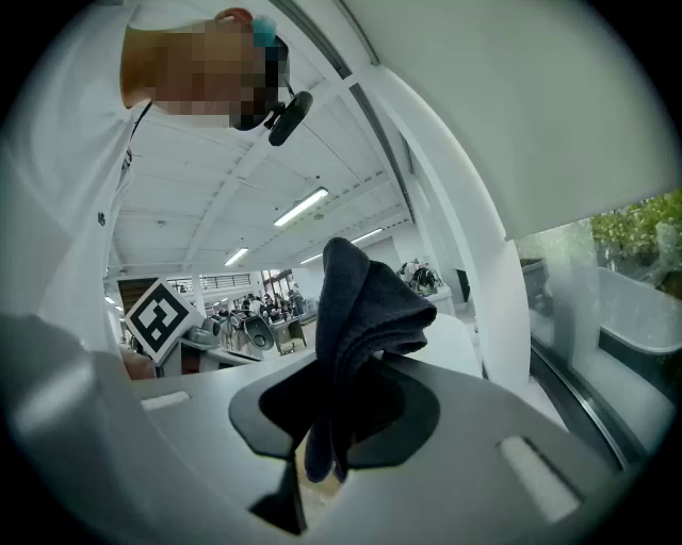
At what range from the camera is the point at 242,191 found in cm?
209.5

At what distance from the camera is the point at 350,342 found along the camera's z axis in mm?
78

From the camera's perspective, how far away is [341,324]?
0.267ft

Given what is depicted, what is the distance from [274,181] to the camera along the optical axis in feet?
7.126

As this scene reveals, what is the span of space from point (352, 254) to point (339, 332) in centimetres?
4.5

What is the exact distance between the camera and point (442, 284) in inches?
72.43

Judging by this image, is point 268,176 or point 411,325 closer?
point 411,325

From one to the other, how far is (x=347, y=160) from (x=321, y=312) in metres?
2.670

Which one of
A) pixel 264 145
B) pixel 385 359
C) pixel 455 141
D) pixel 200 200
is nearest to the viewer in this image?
pixel 385 359

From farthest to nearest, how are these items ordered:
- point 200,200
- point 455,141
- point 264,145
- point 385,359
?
point 200,200 > point 264,145 > point 455,141 > point 385,359

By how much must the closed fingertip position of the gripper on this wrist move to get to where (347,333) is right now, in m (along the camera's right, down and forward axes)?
(0.011, -0.020, -0.027)

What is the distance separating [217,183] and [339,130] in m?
1.757

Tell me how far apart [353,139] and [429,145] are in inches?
66.68

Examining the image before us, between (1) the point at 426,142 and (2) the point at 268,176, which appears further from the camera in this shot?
(2) the point at 268,176

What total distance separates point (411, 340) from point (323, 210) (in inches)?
138.50

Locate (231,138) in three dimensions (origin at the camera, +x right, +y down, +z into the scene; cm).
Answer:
(-115.4, -139.7, 123.5)

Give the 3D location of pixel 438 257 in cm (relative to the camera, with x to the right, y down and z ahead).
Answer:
(141.7, -17.4, 208.9)

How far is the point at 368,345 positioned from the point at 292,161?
2.458m

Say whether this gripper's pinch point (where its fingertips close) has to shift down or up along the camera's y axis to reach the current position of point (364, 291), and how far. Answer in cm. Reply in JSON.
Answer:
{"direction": "up", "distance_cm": 4.0}

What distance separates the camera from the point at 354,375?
7.6 centimetres

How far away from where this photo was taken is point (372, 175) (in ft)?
8.679

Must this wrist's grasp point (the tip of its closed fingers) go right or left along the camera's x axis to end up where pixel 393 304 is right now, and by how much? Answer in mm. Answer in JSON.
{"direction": "right", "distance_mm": 37}

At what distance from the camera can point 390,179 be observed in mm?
2622

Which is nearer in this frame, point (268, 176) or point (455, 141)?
point (455, 141)

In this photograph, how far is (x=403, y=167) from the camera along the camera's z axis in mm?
2148

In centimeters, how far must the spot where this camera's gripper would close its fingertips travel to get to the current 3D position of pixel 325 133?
228.0

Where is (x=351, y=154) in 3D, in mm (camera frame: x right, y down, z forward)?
(167, -1682, 2063)
